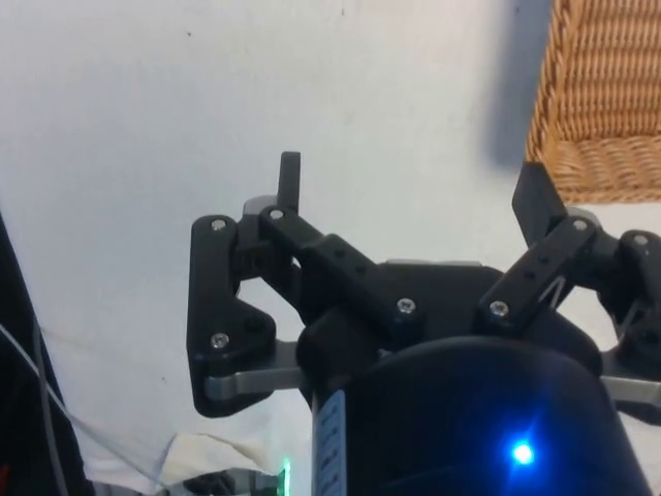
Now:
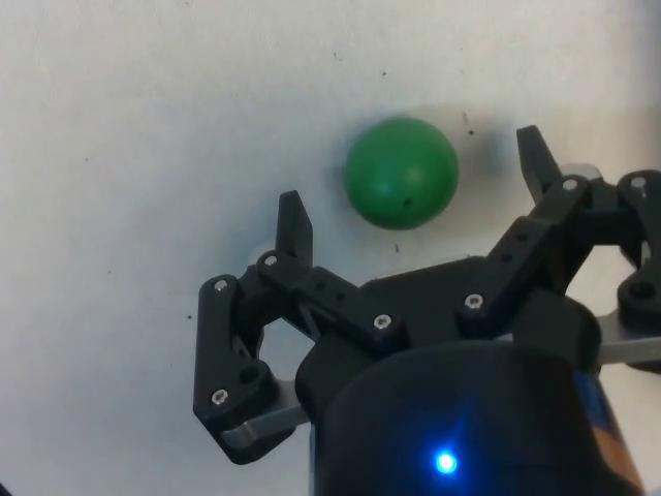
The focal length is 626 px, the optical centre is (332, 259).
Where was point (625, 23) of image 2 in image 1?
out of view
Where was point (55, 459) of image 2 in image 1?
[42, 147]
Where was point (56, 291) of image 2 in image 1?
out of view
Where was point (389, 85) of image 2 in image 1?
out of view
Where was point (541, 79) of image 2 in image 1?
out of view
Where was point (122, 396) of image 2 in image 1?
[118, 96]
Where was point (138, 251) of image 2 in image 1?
out of view
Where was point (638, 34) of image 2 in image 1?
out of view
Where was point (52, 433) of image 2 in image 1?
[50, 120]
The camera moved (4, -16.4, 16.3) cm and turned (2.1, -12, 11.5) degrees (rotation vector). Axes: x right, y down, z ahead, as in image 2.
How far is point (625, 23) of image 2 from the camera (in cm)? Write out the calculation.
Match in image 1: out of view, so can't triangulate
Depth by eye ≈ 22.6 cm
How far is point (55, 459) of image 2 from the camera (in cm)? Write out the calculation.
Match in image 1: (42, 147)
Lens distortion: small
Without the rotation = (42, 147) rotated by (-2.1, 12, -11.5) degrees = (177, 221)
Disparity in y = 221 - 459 = -238 px
Pixels from centre = 221 - 259 = -38 px
Depth = (focal length × move down - pixels from centre × move ahead) / disparity = (626 × (-16.4) - (-38) × 16.3) / (-238) = (-10266.4 - (-619.4)) / (-238) = -9647 / (-238) = 40.5 cm
